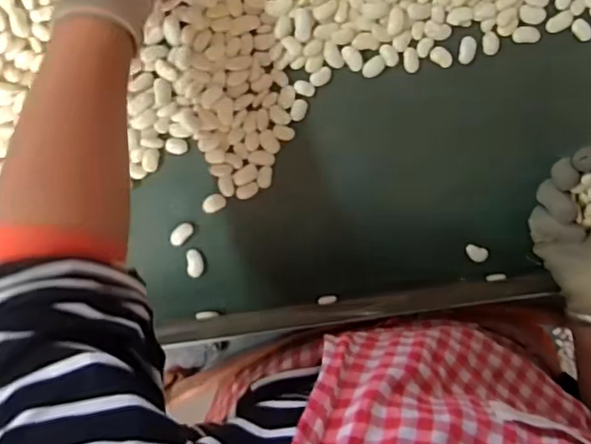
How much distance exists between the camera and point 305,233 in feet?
1.781

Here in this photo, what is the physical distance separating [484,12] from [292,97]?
0.176 m

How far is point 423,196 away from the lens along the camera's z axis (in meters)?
0.516

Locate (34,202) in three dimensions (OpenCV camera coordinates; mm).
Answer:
(-149, -12, 351)

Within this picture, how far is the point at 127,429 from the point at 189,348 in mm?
263

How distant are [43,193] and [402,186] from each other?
30.2 centimetres

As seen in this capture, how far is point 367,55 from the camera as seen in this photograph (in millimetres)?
475

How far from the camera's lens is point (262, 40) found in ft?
1.562

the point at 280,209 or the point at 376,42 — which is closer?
the point at 376,42

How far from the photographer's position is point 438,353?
0.336 m

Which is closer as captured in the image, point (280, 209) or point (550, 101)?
point (550, 101)

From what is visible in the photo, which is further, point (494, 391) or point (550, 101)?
point (550, 101)

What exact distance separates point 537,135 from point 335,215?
0.659 ft

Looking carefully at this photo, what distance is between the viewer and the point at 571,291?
42.4cm

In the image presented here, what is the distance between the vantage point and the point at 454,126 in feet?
1.601

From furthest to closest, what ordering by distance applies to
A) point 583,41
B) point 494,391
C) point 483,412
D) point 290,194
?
point 290,194
point 583,41
point 494,391
point 483,412

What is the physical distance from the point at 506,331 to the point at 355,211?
178 millimetres

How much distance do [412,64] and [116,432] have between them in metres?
0.358

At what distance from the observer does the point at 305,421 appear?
26.5 centimetres

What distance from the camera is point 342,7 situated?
46.2 cm

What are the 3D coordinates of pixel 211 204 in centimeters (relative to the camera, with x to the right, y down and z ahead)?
(-7.0, -1.5, 50.4)

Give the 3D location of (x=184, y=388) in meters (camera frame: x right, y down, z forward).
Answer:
(-0.089, 0.139, 0.487)

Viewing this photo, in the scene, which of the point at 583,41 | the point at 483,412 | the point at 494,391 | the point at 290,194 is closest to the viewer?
the point at 483,412
